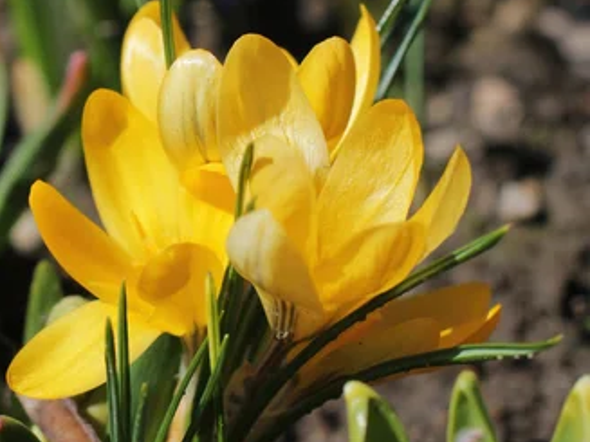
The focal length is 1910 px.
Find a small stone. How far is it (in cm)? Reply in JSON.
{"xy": [497, 109], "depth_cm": 46.6}
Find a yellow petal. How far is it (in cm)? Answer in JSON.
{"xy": [130, 175], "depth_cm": 30.9}
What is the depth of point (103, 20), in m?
0.418
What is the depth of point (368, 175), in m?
0.294
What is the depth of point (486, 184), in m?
0.445
